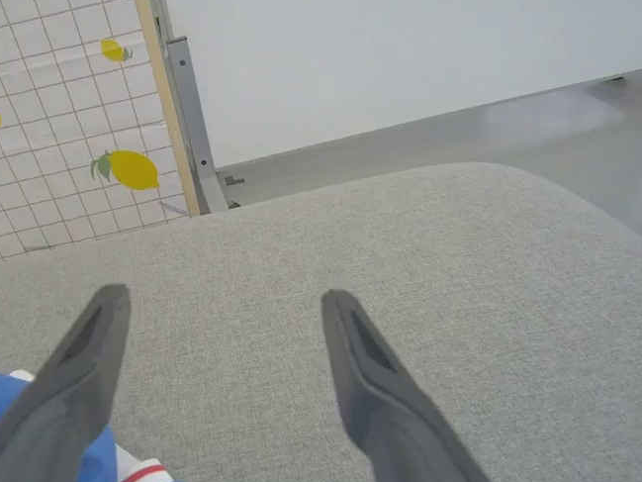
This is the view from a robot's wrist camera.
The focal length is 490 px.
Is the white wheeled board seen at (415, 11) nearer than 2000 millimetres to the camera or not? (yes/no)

yes

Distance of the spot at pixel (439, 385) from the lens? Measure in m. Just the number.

0.272

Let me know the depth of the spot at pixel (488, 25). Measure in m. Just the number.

1.130

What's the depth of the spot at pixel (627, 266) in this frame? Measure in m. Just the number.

0.353

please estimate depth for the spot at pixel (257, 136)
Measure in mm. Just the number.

1098

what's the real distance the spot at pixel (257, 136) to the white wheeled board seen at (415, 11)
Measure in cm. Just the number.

39.9

